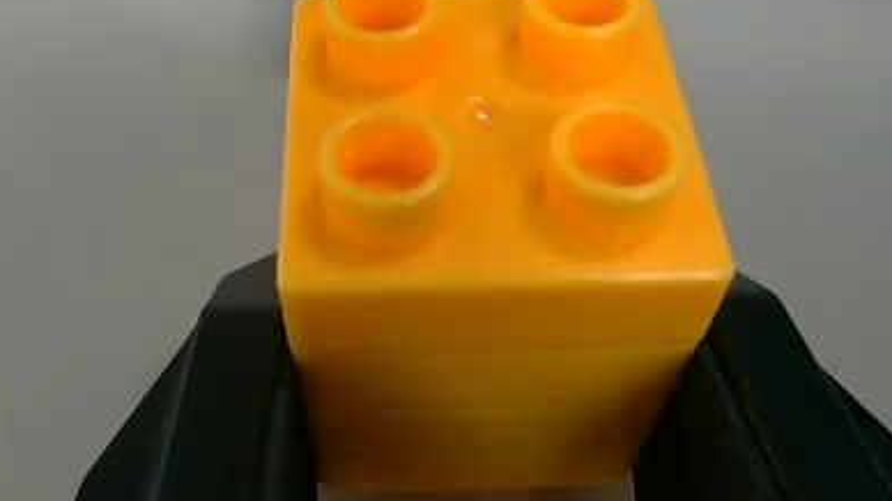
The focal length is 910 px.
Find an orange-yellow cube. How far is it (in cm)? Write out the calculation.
Pixel: (506, 265)
Edges: (280, 228), (719, 223)
Apparent size = √((719 - 280)² + (228 - 223)²) = 439 px
Actual size ≈ 3.3 cm
Depth = focal length · actual size / apparent size = 910 · 3.3 / 439 = 6.8 cm
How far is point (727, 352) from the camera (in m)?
0.070
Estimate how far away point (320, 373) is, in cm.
7.4
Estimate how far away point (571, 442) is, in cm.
8.1
